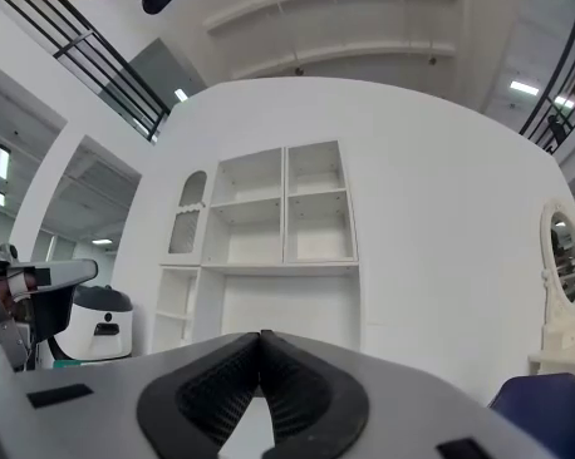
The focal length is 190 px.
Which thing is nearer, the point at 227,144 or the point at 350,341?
the point at 350,341

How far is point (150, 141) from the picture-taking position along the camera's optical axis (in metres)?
1.93

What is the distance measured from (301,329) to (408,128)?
55.42 inches

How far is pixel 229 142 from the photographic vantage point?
4.767 ft

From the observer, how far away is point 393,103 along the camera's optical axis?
1.25m

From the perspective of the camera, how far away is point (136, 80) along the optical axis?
5.565 feet

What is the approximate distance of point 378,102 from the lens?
127.8 cm

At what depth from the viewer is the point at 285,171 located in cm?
90.8

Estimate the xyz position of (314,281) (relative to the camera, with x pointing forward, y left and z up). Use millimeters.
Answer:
(923, -137, -257)

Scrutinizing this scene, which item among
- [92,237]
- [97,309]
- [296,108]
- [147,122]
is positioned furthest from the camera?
[92,237]

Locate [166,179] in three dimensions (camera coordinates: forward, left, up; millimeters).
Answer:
(1518, 1112, 479)

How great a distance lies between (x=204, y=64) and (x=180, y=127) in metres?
2.60

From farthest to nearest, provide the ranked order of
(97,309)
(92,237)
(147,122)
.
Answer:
(92,237) → (147,122) → (97,309)

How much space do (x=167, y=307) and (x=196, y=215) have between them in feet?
1.80

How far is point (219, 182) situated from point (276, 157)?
0.36 metres

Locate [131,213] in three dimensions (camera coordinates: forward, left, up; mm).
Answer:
(1518, 1557, 176)

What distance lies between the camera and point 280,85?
1.66 metres

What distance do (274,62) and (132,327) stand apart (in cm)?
581.1

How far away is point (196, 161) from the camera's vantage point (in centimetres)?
147.9

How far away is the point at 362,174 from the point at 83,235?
728.7cm

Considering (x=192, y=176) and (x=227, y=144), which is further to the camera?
(x=227, y=144)

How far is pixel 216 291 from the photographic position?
91.7cm

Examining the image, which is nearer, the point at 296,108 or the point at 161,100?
the point at 296,108
